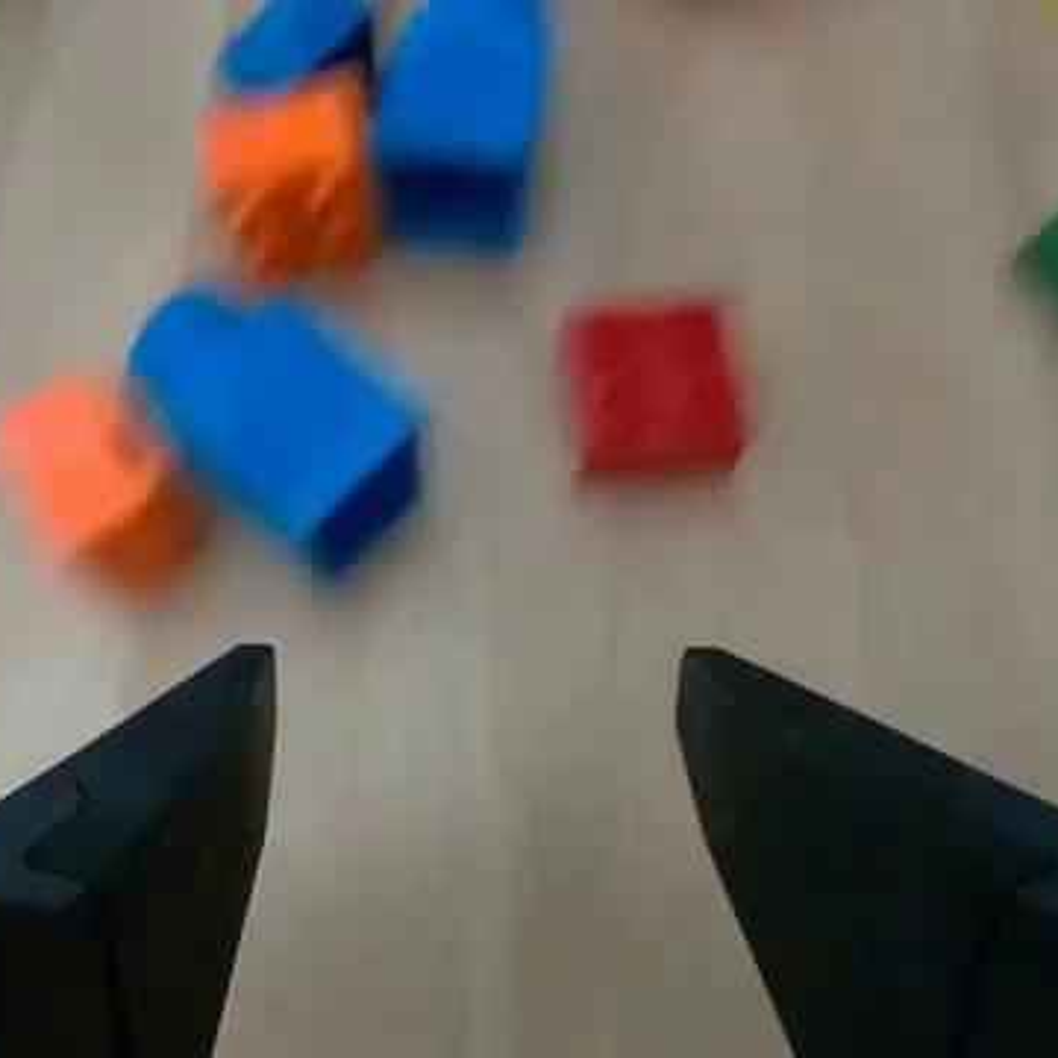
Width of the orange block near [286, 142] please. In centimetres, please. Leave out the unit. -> 3.3
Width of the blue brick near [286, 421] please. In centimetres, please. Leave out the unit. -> 3.6
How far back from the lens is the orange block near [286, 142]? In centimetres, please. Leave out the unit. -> 18.9
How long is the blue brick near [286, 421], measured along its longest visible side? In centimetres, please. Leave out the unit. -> 6.0
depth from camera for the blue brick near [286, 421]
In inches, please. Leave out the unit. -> 6.6
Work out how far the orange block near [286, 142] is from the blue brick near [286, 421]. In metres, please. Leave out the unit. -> 0.061
